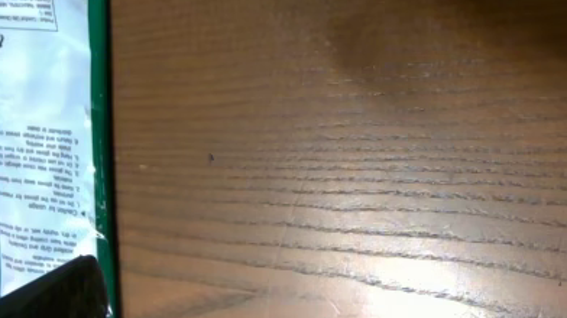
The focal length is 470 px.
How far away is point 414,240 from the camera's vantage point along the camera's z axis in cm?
17.2

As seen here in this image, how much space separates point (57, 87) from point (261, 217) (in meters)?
0.10

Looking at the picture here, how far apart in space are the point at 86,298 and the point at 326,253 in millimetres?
107

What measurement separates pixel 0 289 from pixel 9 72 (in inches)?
4.07

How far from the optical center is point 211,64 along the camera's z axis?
0.19 metres

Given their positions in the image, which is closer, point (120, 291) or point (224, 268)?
point (224, 268)

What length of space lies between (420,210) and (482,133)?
36 mm

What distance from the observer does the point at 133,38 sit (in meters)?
0.20

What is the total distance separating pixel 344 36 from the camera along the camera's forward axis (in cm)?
16.5

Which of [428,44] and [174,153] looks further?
[174,153]

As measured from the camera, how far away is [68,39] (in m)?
0.20

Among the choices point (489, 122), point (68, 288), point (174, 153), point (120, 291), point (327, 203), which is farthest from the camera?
point (120, 291)

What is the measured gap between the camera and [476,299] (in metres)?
0.17

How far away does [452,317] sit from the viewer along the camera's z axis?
0.17m

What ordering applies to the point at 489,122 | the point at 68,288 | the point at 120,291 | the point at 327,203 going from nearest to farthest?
the point at 68,288
the point at 489,122
the point at 327,203
the point at 120,291

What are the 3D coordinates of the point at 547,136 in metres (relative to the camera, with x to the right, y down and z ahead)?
(0.087, -0.007, 0.146)

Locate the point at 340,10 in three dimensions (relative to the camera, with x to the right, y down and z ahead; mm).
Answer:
(21, -53, 163)

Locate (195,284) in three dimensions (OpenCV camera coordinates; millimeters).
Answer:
(-37, 54, 214)

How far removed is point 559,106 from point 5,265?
245 millimetres

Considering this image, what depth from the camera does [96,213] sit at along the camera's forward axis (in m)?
0.22

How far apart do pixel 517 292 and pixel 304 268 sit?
3.15 inches

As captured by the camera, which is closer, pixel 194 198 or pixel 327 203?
pixel 327 203

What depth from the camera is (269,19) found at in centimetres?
17.4
